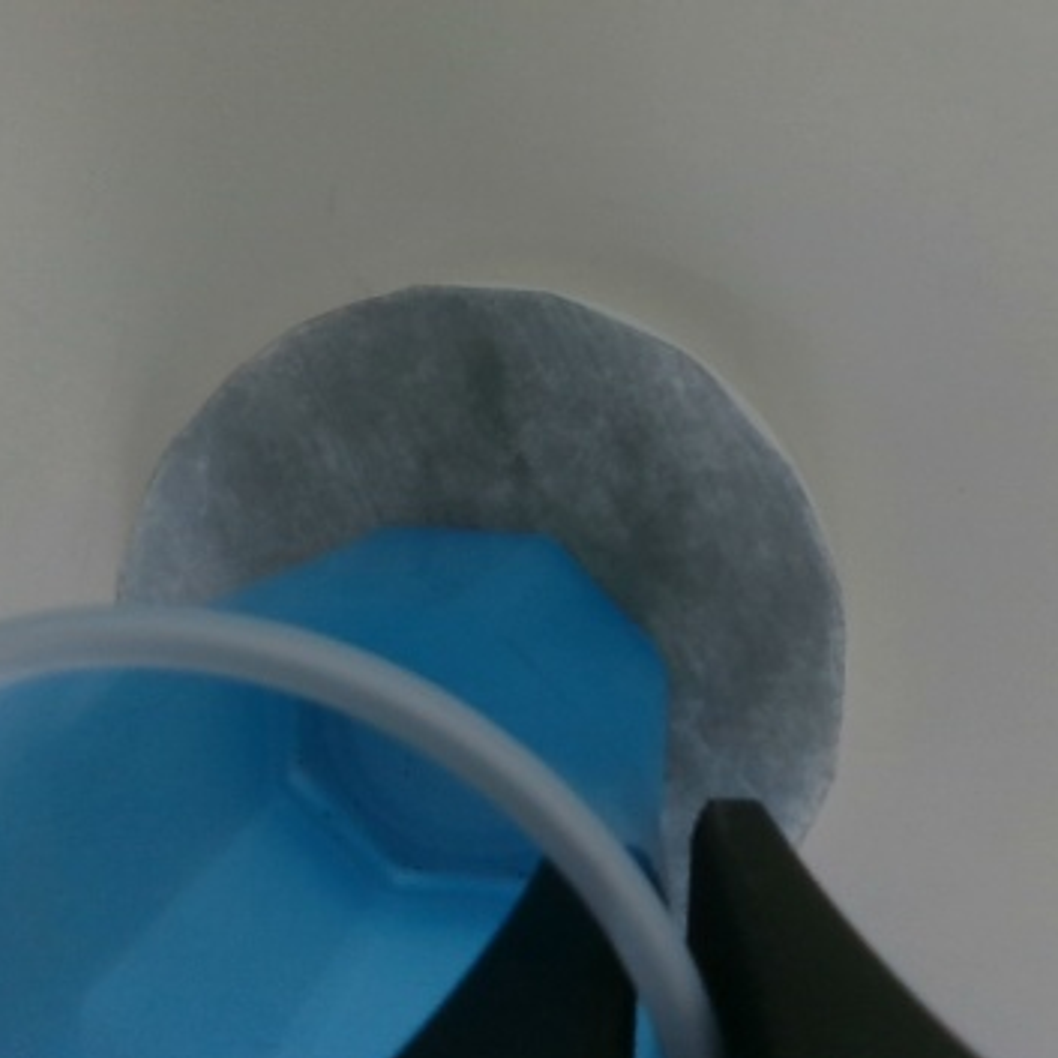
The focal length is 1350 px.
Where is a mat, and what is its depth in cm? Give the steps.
Location: (505, 424)
Edge pixels: (219, 387), (843, 693)
Size in pixels = √((843 - 219)² + (693 - 387)²) = 695 px
Real size ≈ 8.1 cm
Depth = focal length · real size / size in pixels = 1350 · 8.1 / 695 = 15.7 cm
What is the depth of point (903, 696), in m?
0.153
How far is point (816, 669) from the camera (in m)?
0.153
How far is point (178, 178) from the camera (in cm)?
15.8
